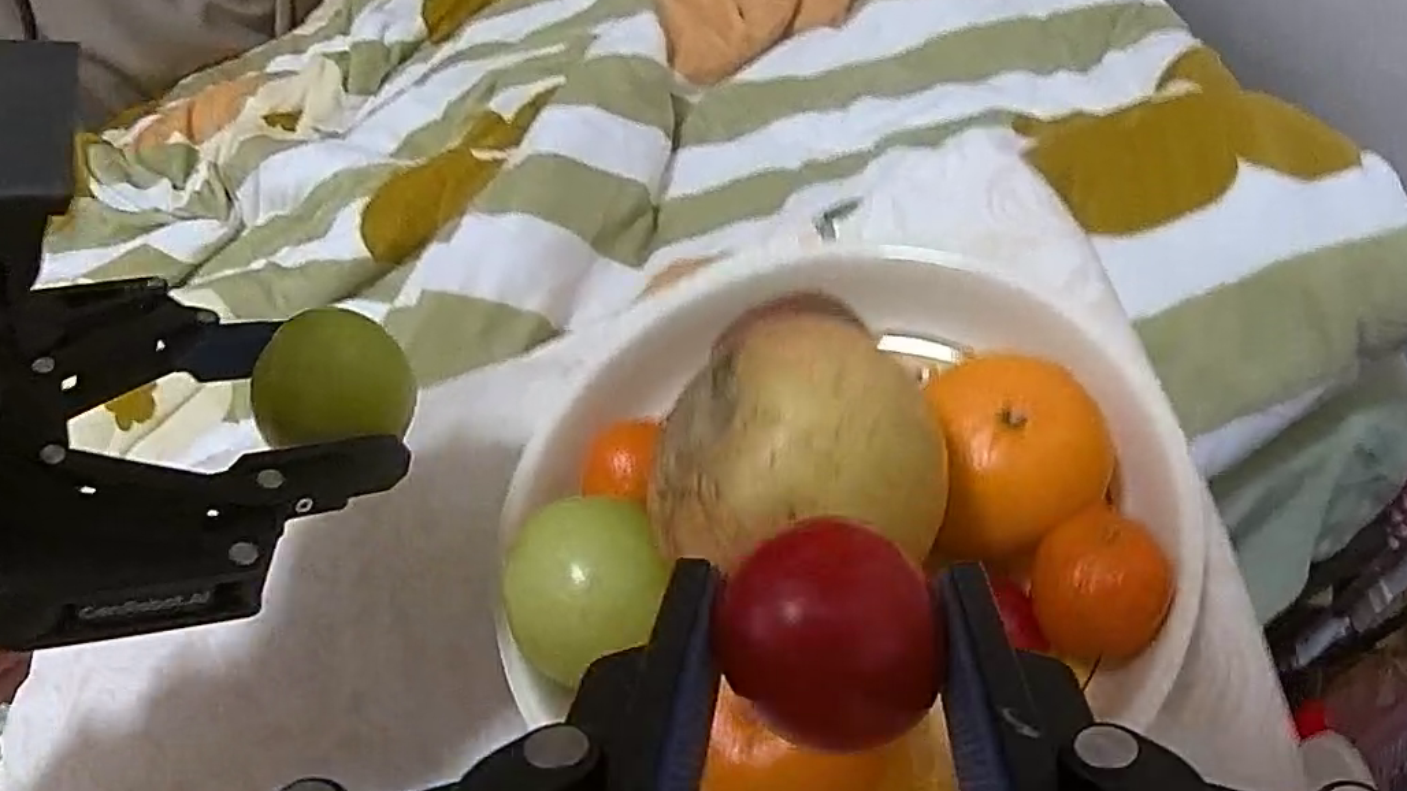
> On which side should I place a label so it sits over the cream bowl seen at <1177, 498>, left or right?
right
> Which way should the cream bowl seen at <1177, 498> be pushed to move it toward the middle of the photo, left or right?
left
